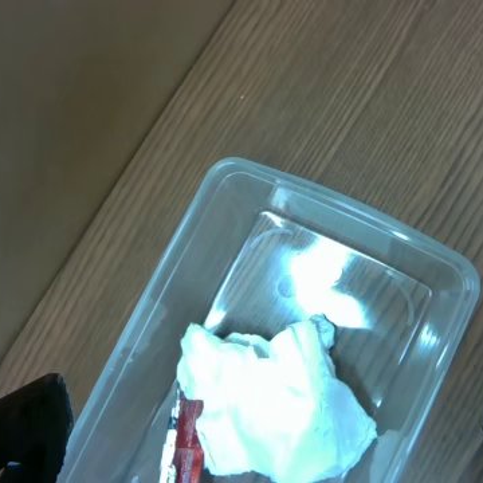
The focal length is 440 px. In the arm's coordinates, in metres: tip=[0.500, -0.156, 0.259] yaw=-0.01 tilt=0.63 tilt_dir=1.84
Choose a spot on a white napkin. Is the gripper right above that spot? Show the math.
White napkin: pixel (285, 423)
Where the gripper would land: (342, 340)
Gap right in the picture ≈ -0.040 m
Gap up in the picture ≈ -0.057 m
Picture right, in the arm's axes = (cos(yaw), sin(yaw)) = (cos(-0.01), sin(-0.01)) = (1.000, -0.010)
Picture up, in the arm's axes = (-sin(yaw), cos(yaw)) = (0.010, 1.000)
Move = gap right × picture right + gap up × picture up = -0.040 × (1.000, -0.010) + (-0.057) × (0.010, 1.000) = (-0.041, -0.057) m
New position = tip + move = (0.500, -0.156) + (-0.041, -0.057) = (0.459, -0.213) m
Length of the move = √((-0.041)² + (-0.057)²) = 0.070 m
Lined up (within 0.02 m)? 0.070 ≥ 0.02, so no
